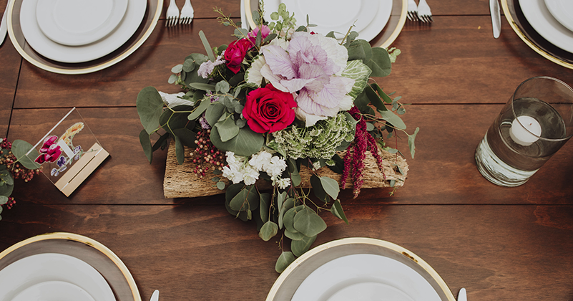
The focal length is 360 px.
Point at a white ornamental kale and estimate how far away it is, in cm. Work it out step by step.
Location: (308, 74)
Endpoints: (262, 47), (351, 102)
Size in the image = √((351 − 262)² + (102 − 47)²) = 105 px
Real size ≈ 15.7 cm
Depth = focal length × real size ÷ size in the image = 360 × 15.7 ÷ 105 = 53.8 cm
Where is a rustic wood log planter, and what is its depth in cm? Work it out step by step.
Location: (206, 187)
Endpoints: (165, 178), (408, 168)
Size in the image = √((408 − 165)² + (178 − 168)²) = 243 px
Real size ≈ 46.5 cm
Depth = focal length × real size ÷ size in the image = 360 × 46.5 ÷ 243 = 68.9 cm
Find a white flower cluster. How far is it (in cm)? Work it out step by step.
Location: (255, 168)
Endpoints: (223, 167), (284, 170)
Size in the image = √((284 − 223)² + (170 − 167)²) = 61 px
Real size ≈ 10.1 cm
Depth = focal length × real size ÷ size in the image = 360 × 10.1 ÷ 61 = 59.6 cm
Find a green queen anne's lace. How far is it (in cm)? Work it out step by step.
Location: (315, 138)
Endpoints: (277, 146), (353, 130)
Size in the image = √((353 − 277)² + (146 − 130)²) = 78 px
Real size ≈ 12.4 cm
Depth = focal length × real size ÷ size in the image = 360 × 12.4 ÷ 78 = 57.2 cm
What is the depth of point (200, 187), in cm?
68.3
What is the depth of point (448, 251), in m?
0.665
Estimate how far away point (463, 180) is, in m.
0.712
